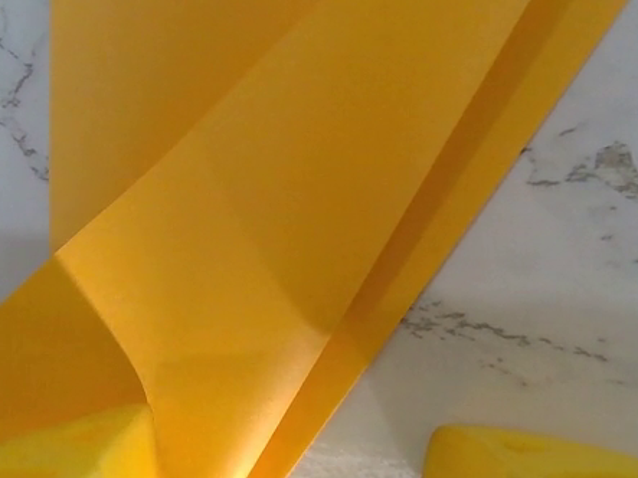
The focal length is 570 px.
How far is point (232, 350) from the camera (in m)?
0.090
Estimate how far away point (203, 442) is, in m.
0.094
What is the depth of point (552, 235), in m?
0.079
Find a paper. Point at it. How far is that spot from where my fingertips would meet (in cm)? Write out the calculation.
Where the fingertips would meet: at (305, 436), depth: about 9.3 cm
Paper: at (262, 101), depth: about 8.4 cm
Forward = object depth - fingertip depth = 8.4 - 9.3 = -0.9 cm
Right of the fingertips: about -0.6 cm
Down from the fingertips: about -5.3 cm
Distance = sqrt(forward^2 + right^2 + down^2) = sqrt((-0.9)^2 + (-0.6)^2 + (-5.3)^2) = 5.4 cm
